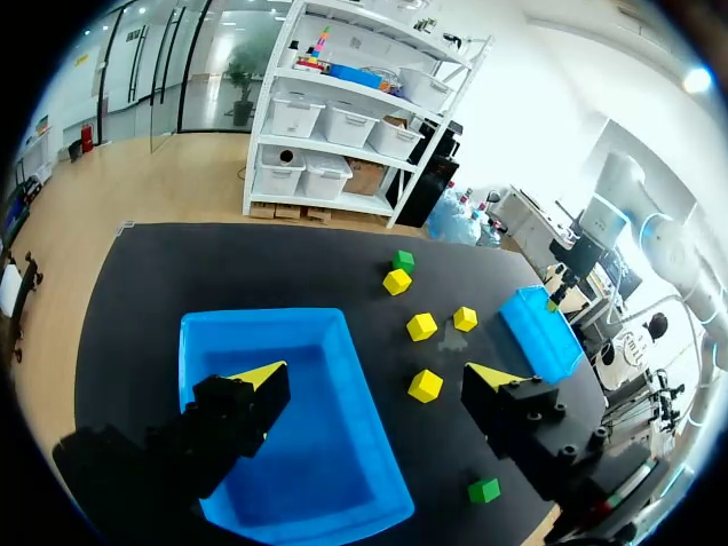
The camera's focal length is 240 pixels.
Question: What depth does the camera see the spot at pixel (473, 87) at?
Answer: 1.65 m

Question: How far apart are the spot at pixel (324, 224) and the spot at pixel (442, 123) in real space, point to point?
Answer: 1.06 m

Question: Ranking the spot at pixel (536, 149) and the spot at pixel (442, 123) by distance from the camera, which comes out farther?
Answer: The spot at pixel (536, 149)

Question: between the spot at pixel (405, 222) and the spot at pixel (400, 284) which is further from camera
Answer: The spot at pixel (405, 222)

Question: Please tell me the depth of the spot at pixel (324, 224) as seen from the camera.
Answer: 1.64 m

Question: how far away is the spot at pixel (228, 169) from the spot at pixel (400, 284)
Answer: 2.01 m

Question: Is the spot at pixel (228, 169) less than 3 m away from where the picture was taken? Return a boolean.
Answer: True

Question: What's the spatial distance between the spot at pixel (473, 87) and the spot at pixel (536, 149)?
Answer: 1.30 m

